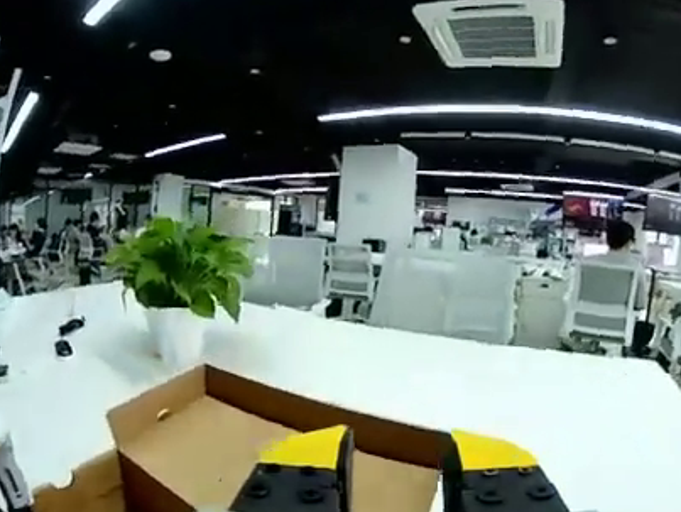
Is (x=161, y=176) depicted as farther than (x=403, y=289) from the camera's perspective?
Yes

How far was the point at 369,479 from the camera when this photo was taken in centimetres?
26.9

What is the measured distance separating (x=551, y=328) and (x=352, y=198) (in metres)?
3.478

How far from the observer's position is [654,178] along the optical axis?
3.965 meters

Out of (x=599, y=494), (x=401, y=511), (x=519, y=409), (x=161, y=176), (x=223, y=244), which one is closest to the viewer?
(x=401, y=511)

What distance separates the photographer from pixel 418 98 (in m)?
3.463

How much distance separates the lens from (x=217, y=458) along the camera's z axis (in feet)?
0.926

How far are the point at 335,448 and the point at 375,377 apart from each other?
66.0 cm

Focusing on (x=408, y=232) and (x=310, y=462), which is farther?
(x=408, y=232)

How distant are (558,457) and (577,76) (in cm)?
323.6

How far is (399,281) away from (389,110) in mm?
3279

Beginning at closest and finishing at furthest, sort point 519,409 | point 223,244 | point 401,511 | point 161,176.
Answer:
point 401,511 → point 519,409 → point 223,244 → point 161,176

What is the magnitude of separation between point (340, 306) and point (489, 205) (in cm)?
264.2

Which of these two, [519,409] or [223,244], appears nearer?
[519,409]

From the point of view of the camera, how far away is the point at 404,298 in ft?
3.720

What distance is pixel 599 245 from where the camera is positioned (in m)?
2.600

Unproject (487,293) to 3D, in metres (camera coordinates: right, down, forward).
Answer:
(0.447, 0.112, 1.016)

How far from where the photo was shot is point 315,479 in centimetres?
7.3

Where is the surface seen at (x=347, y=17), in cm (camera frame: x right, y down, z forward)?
(-0.5, -173.5, 217.1)

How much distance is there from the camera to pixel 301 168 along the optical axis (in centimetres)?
489.0

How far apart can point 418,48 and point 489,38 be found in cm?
66.5

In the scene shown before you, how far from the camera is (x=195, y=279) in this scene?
710mm

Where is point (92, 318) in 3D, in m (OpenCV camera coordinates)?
(-0.857, 0.197, 0.984)
